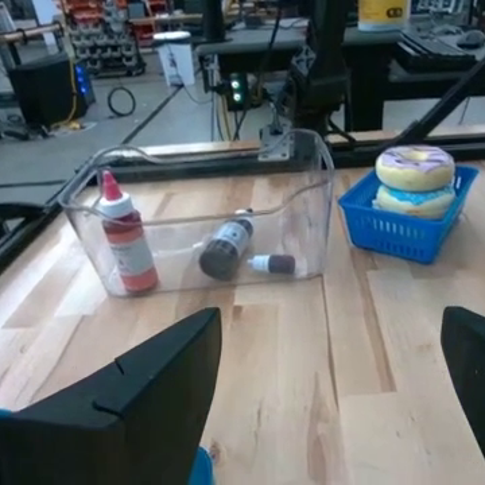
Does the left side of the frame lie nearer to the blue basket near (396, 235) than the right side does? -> no
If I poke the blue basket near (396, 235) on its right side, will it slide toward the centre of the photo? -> yes
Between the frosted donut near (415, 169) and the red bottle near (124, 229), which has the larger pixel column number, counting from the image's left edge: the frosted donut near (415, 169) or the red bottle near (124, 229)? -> the frosted donut
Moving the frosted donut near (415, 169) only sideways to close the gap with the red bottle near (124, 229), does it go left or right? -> left
